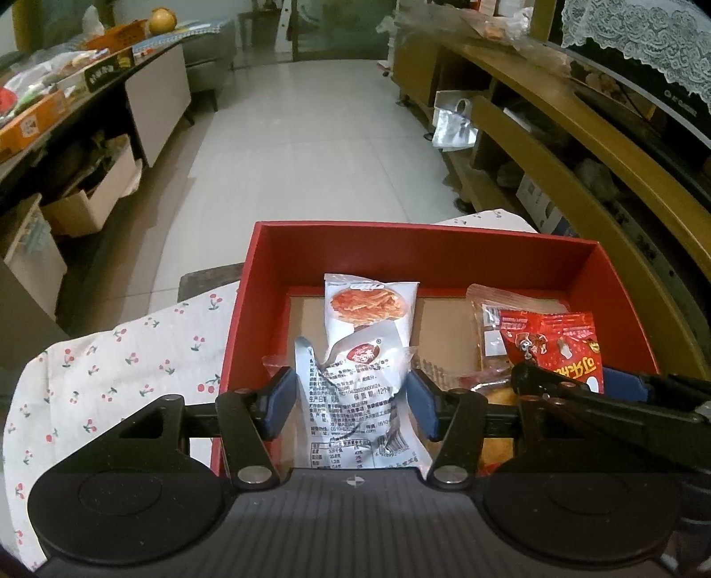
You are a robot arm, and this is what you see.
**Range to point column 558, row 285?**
The z-distance from the camera to point column 558, row 285 is 27.0 centimetres.

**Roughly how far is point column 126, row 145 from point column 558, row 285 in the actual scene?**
The distance separating point column 126, row 145 and point column 558, row 285 is roughly 87.9 centimetres.

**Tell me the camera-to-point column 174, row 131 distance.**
The distance between the lens and point column 174, row 131 is 110.4 centimetres.

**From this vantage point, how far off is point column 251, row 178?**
The estimated depth of point column 251, row 178 from the camera is 87.1 centimetres.

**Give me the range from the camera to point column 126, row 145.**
The z-distance from the camera to point column 126, row 145 is 59.0 centimetres.

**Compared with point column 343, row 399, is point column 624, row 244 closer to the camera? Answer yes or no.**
No.

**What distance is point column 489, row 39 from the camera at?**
In this image, the depth of point column 489, row 39 is roughly 64.9 centimetres.

